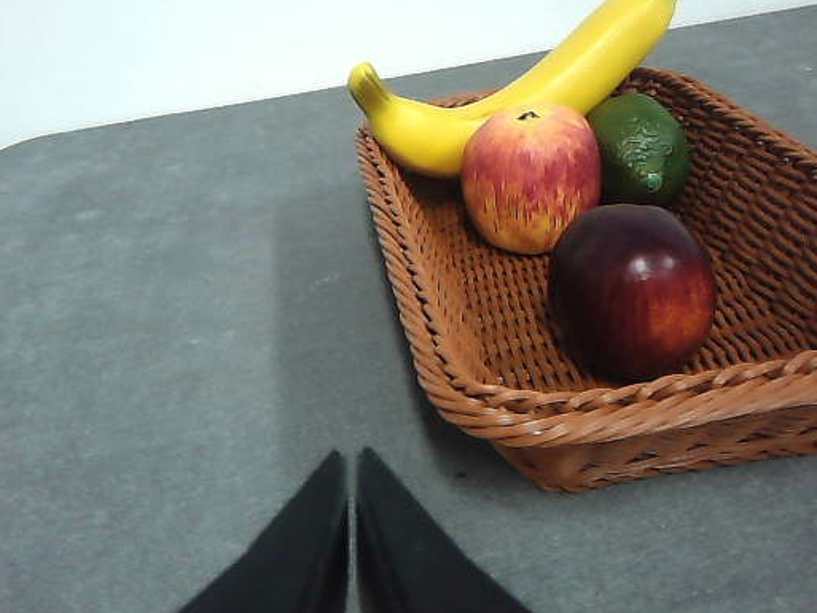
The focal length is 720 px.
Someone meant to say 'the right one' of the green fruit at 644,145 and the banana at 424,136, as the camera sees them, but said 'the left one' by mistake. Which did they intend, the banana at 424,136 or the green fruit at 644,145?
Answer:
the green fruit
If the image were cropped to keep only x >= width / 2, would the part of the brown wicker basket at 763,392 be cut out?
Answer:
no
